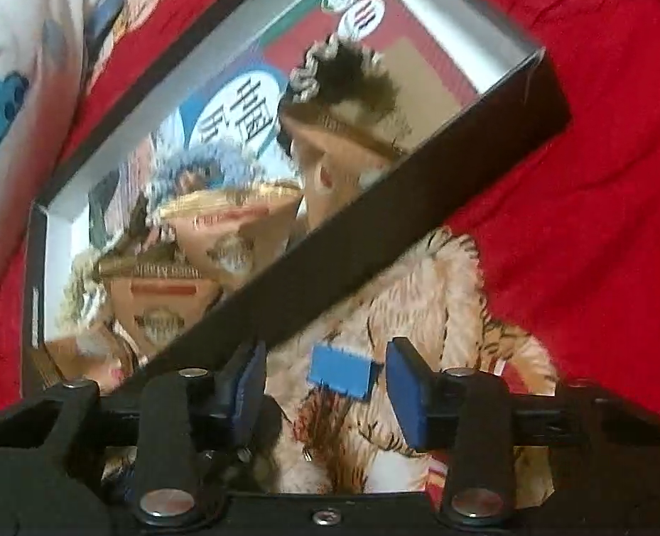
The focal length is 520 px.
What's the range from the camera to the spot at pixel (299,199)? Use a full sentence.
Relative to the camera, the spot at pixel (299,199) sits at a depth of 22 cm.
Range to the spot at pixel (484,158)? Use a full sentence.
From the lens, the spot at pixel (484,158) is about 17 cm away.
Say the depth of the spot at pixel (415,136). Use a full sentence.
Seen from the camera, the spot at pixel (415,136) lies at a depth of 21 cm.
What's the z-distance of the spot at pixel (268,90) from the camera? Tell me briefly.
The spot at pixel (268,90) sits 29 cm from the camera.
i need the depth for the spot at pixel (432,121)
Use a full sentence.
The spot at pixel (432,121) lies at roughly 21 cm from the camera.
I'm wondering how far the spot at pixel (299,199) is from the spot at pixel (268,90). Use a full sentence.
Measured in 3D, the distance from the spot at pixel (268,90) to the spot at pixel (299,199) is 10 cm.
